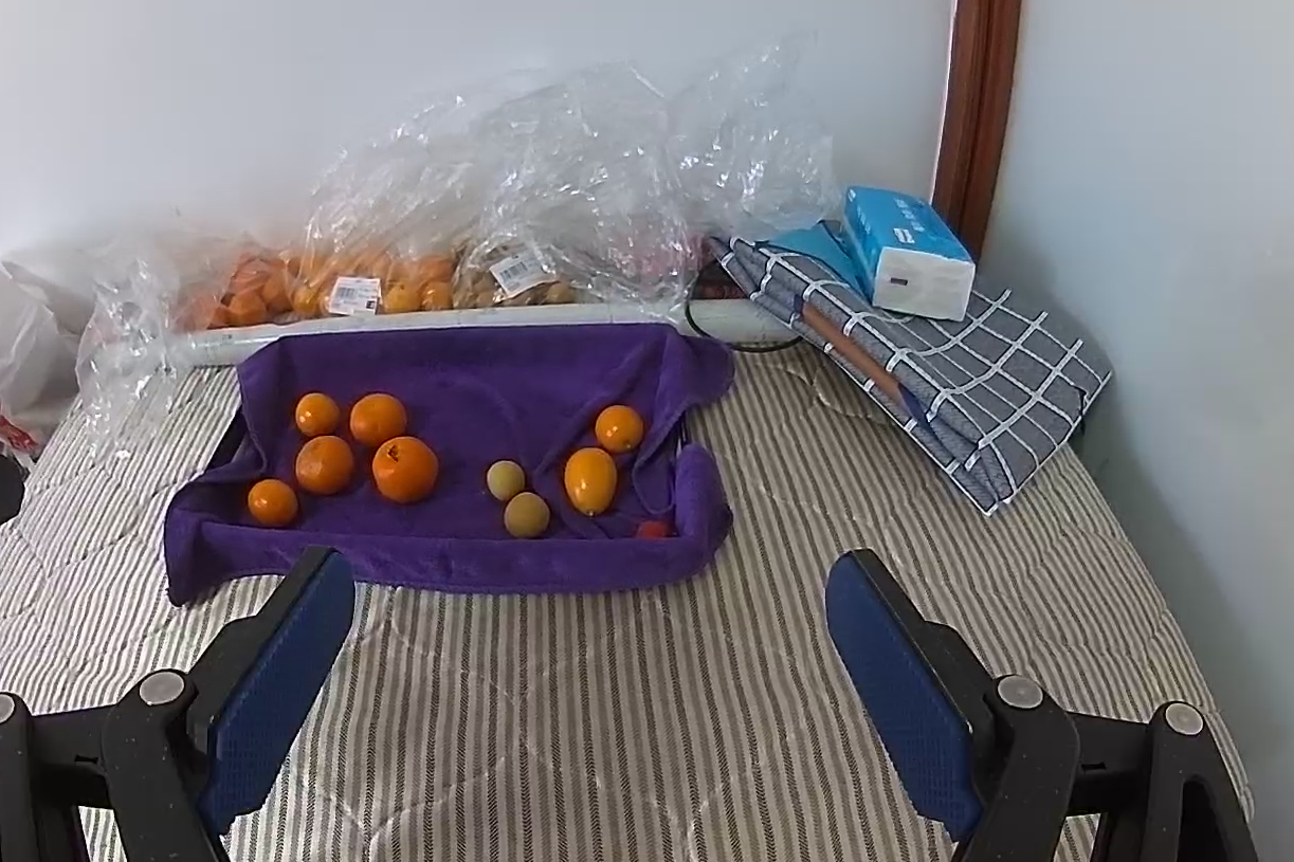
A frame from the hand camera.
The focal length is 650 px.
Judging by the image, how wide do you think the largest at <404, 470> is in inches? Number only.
1.7
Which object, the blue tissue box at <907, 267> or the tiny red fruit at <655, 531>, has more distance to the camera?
blue tissue box
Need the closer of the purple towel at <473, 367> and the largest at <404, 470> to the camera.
largest
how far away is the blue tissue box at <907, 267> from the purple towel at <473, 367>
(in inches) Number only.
14.0
